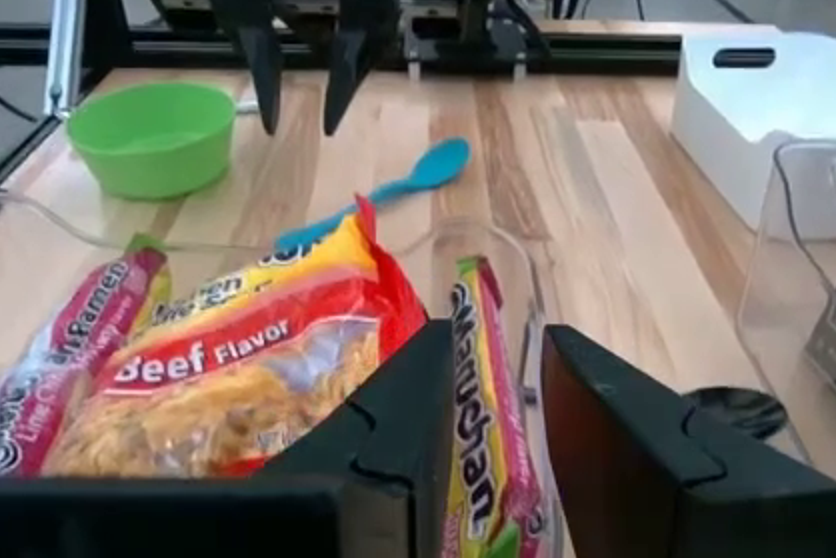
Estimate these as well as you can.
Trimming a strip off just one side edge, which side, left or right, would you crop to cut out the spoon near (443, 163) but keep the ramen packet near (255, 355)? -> right
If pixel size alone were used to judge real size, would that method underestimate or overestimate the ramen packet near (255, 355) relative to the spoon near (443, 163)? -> overestimate
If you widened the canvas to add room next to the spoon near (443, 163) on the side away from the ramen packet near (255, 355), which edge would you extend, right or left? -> right
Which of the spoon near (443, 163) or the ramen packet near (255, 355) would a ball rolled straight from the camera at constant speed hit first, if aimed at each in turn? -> the ramen packet
